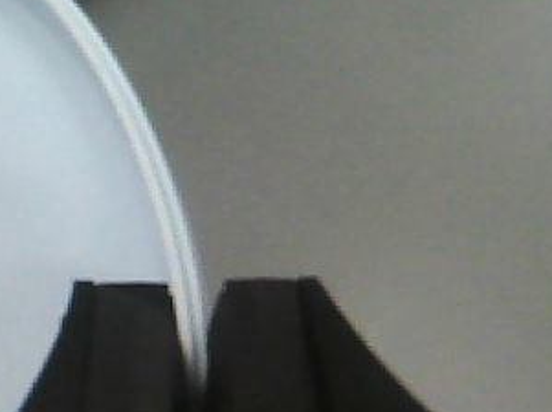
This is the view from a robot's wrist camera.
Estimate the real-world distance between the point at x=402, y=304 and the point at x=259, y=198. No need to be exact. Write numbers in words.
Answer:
One foot
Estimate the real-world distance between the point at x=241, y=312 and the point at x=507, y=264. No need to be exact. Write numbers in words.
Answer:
Four feet
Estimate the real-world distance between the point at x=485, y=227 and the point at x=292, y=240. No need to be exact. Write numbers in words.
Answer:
One foot
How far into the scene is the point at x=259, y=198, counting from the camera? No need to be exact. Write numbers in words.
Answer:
Five feet
